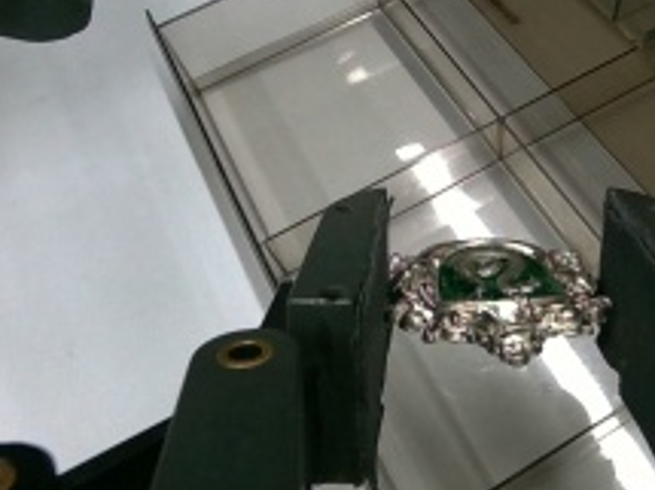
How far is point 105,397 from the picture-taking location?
16.7 cm

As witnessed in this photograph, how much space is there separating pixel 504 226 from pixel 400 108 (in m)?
0.050

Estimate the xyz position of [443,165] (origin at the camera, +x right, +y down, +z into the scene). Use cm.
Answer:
(3.2, -2.2, 17.7)

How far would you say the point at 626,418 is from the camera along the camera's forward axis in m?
0.136

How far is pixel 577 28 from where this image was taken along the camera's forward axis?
190mm

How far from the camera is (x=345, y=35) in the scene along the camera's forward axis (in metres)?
0.210

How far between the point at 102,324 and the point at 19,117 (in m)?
0.084

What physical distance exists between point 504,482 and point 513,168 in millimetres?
80

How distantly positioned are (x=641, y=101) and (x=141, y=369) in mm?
147

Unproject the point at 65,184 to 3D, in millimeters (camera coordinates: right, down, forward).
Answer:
(-73, -18, 202)

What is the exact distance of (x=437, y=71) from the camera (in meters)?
0.195

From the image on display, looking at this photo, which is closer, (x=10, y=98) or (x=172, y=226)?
(x=172, y=226)

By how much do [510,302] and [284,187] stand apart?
11.0cm

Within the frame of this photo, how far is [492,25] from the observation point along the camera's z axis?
19.9 cm

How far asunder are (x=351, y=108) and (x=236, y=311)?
6.8 cm

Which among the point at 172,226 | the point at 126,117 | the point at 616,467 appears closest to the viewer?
the point at 616,467

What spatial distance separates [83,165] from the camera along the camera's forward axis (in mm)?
205

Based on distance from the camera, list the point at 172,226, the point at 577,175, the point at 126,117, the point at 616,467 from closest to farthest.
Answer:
1. the point at 616,467
2. the point at 577,175
3. the point at 172,226
4. the point at 126,117

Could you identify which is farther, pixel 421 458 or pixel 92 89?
pixel 92 89

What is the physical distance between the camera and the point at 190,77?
206mm

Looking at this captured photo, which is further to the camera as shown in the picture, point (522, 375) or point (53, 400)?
point (53, 400)

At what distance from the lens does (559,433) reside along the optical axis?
13.8 cm

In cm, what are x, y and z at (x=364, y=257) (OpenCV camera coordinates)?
(0.4, 0.1, 7.6)
